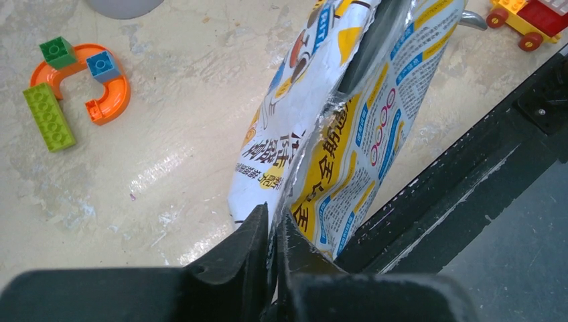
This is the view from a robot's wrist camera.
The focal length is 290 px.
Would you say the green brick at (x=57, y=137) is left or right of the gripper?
Left
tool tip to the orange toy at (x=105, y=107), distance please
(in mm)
377 mm
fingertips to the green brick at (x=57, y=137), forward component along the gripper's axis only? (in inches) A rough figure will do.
8 in
